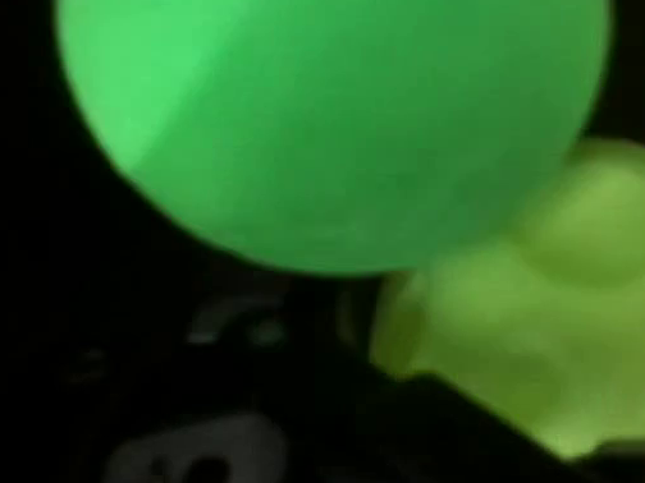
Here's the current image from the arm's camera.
Identify the one closer to the camera: the spot at pixel x=407, y=309 or the green round fruit at pixel x=339, y=8.
a: the green round fruit at pixel x=339, y=8
b: the spot at pixel x=407, y=309
a

Tell me how far into the scene the spot at pixel x=332, y=341 sits, measured from the camera.
a: 88.4 cm
b: 11.7 cm
c: 45.1 cm
d: 23.0 cm
b

Give the depth of the spot at pixel x=515, y=432 relative to the camera.
a: 5.0 cm
b: 8.9 cm
c: 2.8 cm
d: 15.8 cm
b

Please tell me the depth of the spot at pixel x=342, y=479 as seen from the camera.
a: 4.5 cm
b: 9.7 cm
b

What's the distance from my viewpoint to the spot at pixel x=558, y=270?
a: 13.3 cm
b: 22.6 cm
c: 7.8 cm
a

How far off is the spot at pixel x=73, y=376 from whoever took this picture?
a: 21.9 cm
b: 11.3 cm
c: 5.8 cm
b

Distance of the spot at pixel x=407, y=309 relative to the green round fruit at pixel x=339, y=8?
a: 2.3 cm
b: 5.1 cm
c: 1.6 cm
d: 3.5 cm
b

